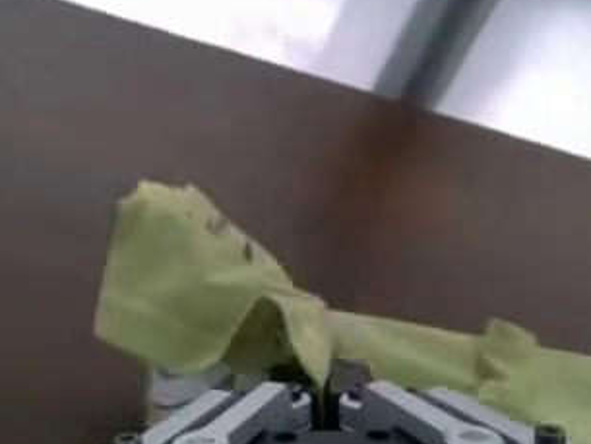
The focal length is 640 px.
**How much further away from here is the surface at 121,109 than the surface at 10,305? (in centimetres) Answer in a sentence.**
The surface at 121,109 is 14.2 cm farther back.

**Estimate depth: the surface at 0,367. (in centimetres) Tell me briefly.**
32.3 cm.

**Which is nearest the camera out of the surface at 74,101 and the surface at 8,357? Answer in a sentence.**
The surface at 8,357 is the nearer one.

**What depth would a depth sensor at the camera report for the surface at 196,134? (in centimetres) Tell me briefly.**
Around 50.0 cm.

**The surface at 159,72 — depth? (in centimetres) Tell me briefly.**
Somewhere near 54.0 cm.

